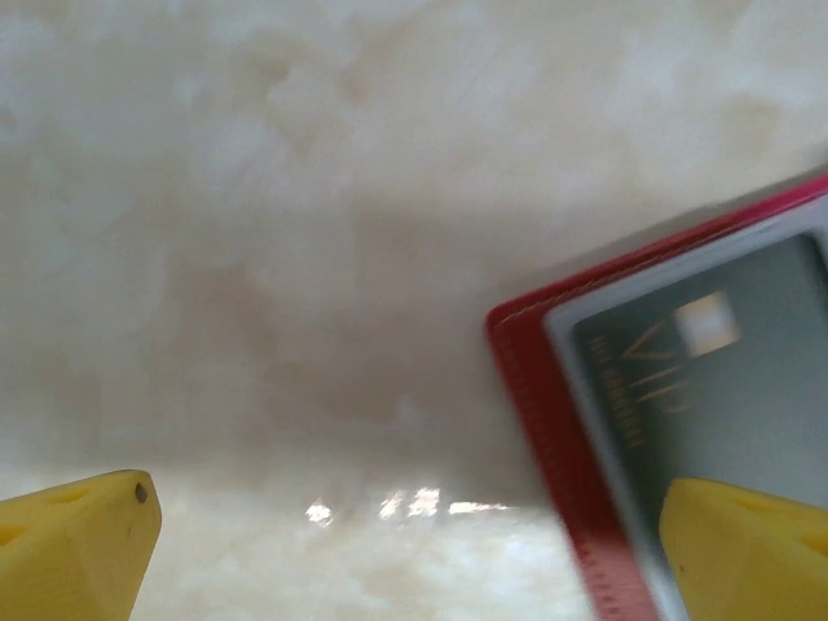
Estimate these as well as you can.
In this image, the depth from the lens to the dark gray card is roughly 11.2 centimeters.
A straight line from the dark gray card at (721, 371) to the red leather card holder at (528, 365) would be 4.2 centimeters long.
